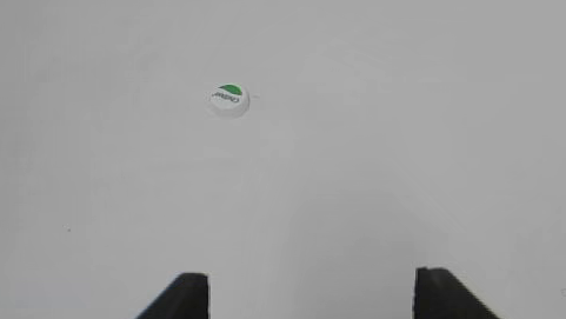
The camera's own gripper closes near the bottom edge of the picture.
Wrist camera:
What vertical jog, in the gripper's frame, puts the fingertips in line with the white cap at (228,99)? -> down by 54 millimetres
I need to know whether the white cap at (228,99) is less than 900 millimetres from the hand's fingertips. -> yes
